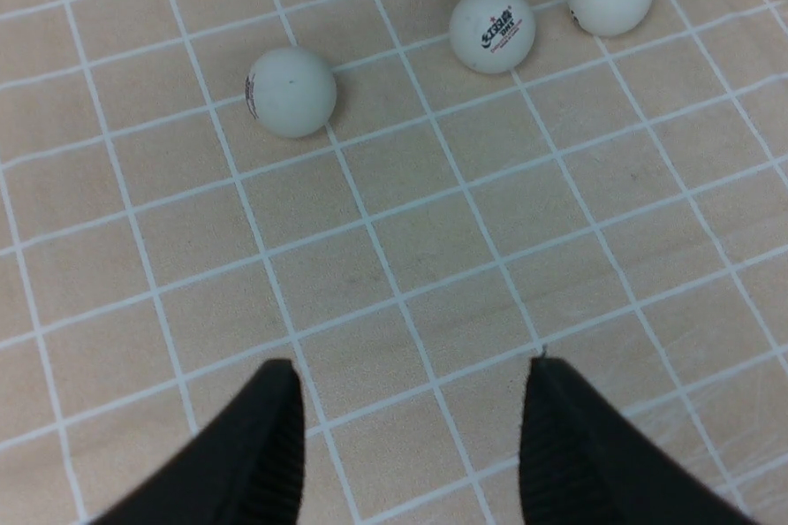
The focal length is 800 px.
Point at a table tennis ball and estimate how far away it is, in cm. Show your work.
Location: (491, 18)
Edge pixels: (449, 30), (535, 30)
Span in pixels = 535 - 449 = 86 px
Physical span: about 3.9 cm
Distance from the camera = focal length * physical span / span in pixels = 800 * 3.9 / 86 = 36.3 cm
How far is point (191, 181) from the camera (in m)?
0.359
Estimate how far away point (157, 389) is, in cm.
32.3
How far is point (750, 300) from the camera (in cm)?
35.3
